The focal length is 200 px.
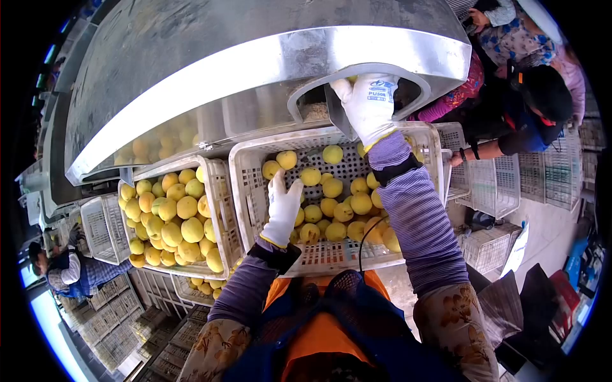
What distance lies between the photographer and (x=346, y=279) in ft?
1.222

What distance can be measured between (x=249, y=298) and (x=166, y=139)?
538mm

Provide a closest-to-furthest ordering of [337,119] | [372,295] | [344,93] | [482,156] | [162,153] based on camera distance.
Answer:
[344,93] < [372,295] < [337,119] < [162,153] < [482,156]

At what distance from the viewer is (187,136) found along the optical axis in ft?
1.607

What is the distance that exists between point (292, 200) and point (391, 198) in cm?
19.9

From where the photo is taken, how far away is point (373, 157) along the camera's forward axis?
0.256 meters

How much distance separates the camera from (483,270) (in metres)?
1.237

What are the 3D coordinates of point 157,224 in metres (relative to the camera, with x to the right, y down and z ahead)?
(-0.473, 0.082, 0.461)

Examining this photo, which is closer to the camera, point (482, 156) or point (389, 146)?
point (389, 146)

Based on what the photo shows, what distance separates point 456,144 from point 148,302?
360.4 cm

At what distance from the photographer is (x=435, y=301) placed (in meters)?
0.189

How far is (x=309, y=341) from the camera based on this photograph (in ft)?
0.518

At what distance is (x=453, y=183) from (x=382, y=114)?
1474 mm

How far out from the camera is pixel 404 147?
0.791 feet

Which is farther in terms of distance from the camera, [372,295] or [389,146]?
[372,295]

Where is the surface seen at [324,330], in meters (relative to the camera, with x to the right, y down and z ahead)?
(0.013, 0.147, 0.181)

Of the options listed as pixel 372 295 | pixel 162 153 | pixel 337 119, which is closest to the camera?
pixel 372 295

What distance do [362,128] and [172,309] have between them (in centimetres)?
235.8

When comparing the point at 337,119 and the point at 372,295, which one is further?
the point at 337,119

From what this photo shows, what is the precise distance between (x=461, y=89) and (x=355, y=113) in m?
0.850

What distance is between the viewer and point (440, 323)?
166mm

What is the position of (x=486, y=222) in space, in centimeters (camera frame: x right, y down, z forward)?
(154.8, 22.3, 121.1)

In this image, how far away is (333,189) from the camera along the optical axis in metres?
0.655
